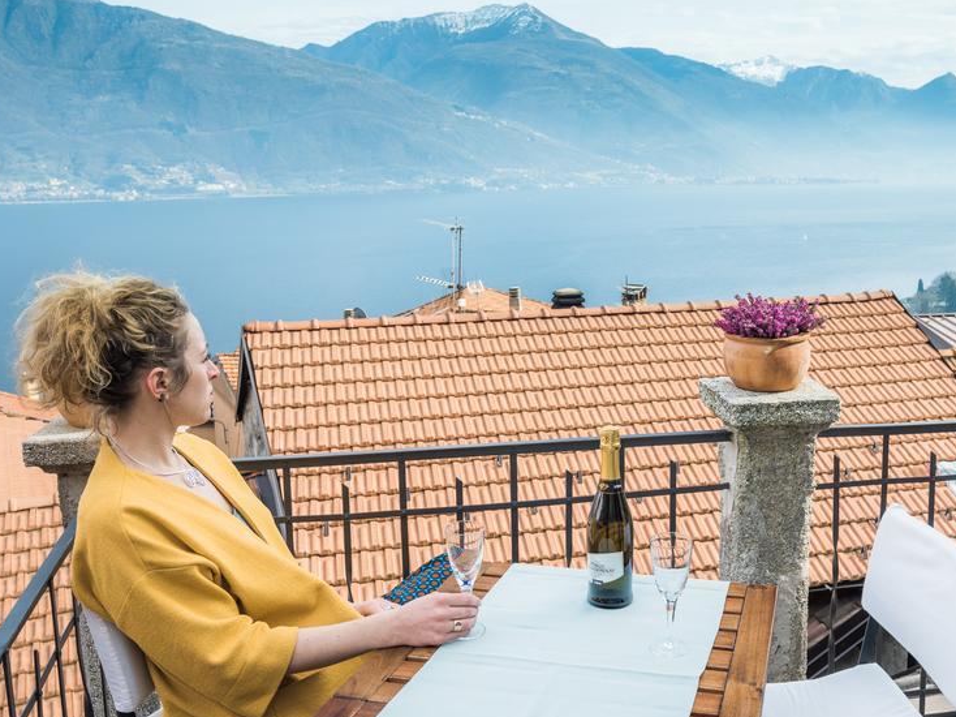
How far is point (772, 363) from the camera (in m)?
2.945
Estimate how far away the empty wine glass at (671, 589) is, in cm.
200.6
